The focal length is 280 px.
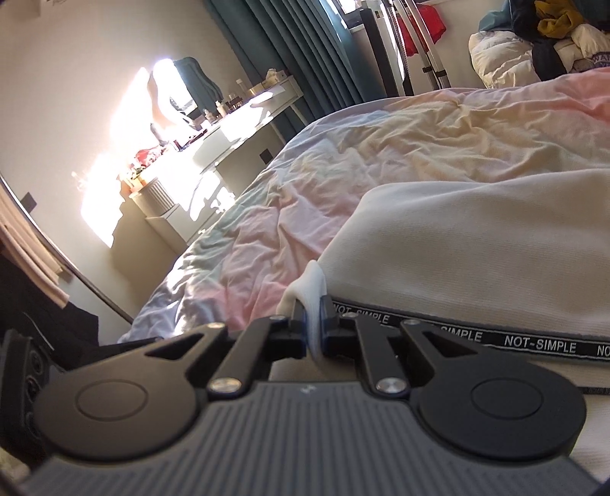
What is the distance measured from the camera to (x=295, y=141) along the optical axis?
683mm

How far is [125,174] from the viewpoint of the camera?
1.290m

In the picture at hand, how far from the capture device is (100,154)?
1216mm

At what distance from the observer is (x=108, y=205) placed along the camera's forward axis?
127.2cm

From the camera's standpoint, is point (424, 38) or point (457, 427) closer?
point (457, 427)

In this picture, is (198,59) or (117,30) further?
(198,59)

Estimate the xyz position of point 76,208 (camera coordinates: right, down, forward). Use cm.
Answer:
(-126.5, -15.3, 114.0)

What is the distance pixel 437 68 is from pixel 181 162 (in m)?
1.271

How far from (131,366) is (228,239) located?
18.21 inches

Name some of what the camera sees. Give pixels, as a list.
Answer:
- black band (496, 342)

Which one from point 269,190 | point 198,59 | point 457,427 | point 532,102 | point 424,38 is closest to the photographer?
point 457,427

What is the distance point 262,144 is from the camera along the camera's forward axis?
201.9 centimetres

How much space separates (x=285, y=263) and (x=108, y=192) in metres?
1.435

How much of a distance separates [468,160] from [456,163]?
1.8 centimetres

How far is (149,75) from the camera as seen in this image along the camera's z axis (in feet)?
4.444

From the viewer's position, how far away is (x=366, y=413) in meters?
0.049

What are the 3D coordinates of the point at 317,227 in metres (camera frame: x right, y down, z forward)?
(0.011, -0.013, 0.393)

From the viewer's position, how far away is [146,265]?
4.739 feet
